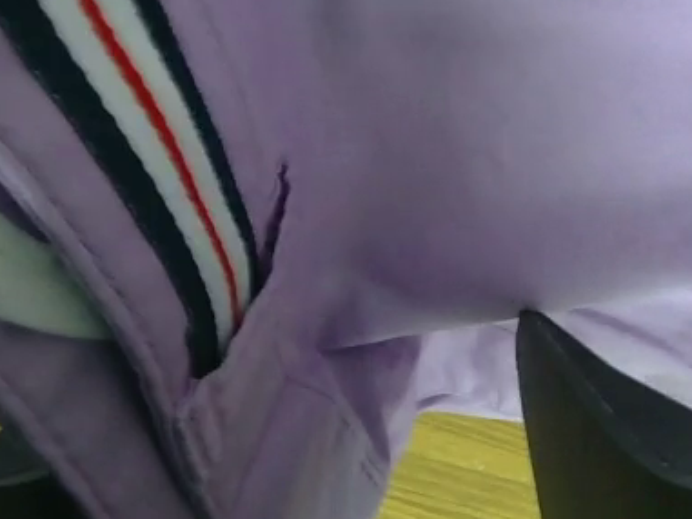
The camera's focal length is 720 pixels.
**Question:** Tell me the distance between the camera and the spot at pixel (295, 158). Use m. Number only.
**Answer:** 0.160

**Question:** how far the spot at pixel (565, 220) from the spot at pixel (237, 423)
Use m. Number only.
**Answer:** 0.083

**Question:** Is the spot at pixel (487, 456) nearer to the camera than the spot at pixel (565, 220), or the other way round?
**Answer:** spot at pixel (565, 220)

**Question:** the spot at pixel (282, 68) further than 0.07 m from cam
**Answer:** yes

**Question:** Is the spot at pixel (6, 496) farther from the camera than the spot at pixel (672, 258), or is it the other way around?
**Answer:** spot at pixel (672, 258)

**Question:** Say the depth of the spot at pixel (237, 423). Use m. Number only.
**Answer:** 0.133

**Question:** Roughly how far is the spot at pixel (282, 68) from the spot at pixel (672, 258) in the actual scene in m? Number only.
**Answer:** 0.096

